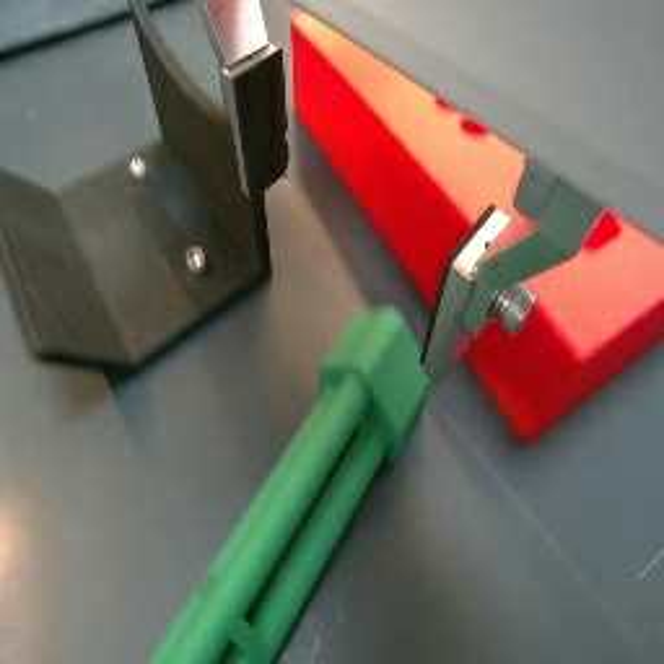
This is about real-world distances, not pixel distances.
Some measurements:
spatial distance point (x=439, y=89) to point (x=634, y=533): 16 cm
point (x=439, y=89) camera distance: 7 cm
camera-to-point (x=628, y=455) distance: 17 cm
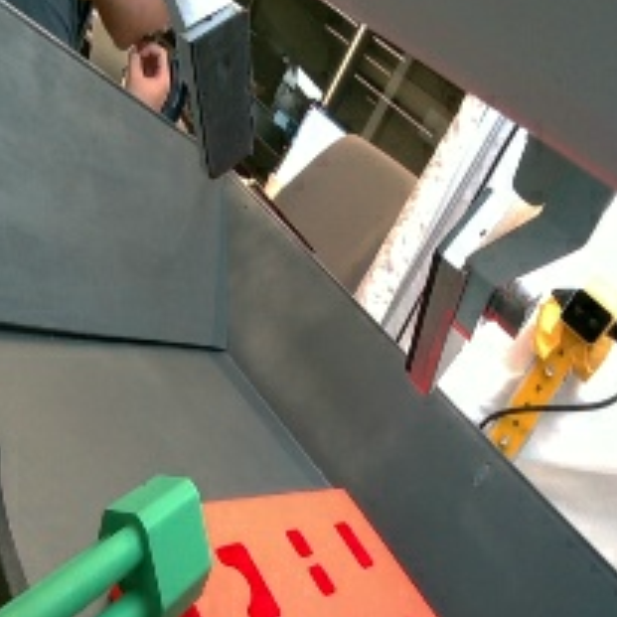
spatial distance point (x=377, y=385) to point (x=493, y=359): 17 cm
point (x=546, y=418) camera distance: 57 cm
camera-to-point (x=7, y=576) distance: 16 cm
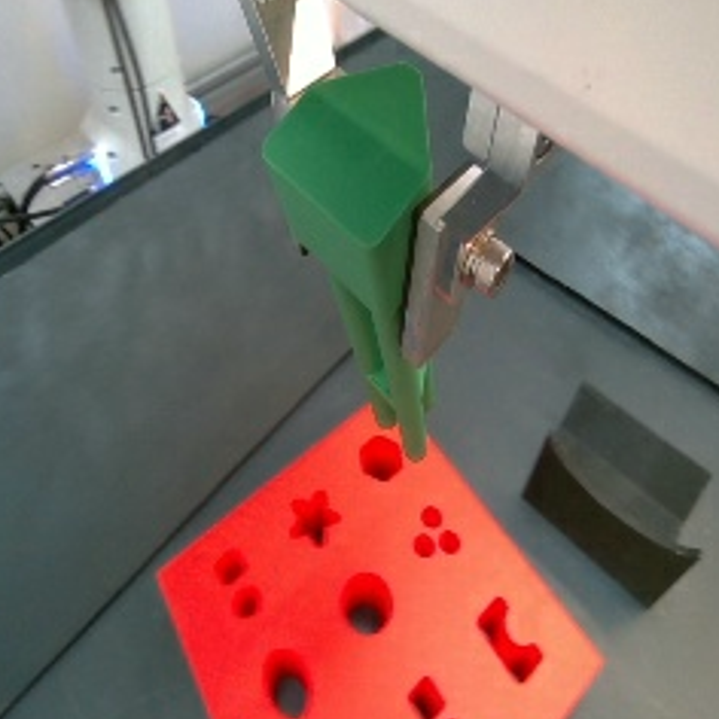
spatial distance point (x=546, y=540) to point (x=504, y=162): 38 cm
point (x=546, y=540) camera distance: 43 cm
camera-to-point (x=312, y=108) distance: 13 cm
